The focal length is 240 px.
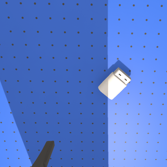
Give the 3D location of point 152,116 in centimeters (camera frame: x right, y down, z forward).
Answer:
(8.1, 3.9, 27.7)

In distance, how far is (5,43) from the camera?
25.6cm

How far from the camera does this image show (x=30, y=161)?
31.8 cm

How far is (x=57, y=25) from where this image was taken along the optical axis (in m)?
0.243

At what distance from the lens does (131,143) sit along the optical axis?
29.5cm

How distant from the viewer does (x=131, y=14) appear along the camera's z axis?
232mm

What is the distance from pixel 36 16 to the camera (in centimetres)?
24.2

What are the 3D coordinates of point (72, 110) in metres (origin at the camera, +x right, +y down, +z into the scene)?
(-0.013, 0.032, 0.283)

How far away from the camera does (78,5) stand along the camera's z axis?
233 mm

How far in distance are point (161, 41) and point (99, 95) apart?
0.090 m

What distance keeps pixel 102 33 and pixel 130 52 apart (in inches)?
1.39

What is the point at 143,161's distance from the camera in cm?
30.5

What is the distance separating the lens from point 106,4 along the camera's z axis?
0.230 meters

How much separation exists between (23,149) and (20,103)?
65mm

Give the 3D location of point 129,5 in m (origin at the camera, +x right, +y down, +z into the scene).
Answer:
(0.044, -0.076, 0.229)

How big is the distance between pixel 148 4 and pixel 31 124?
189 mm
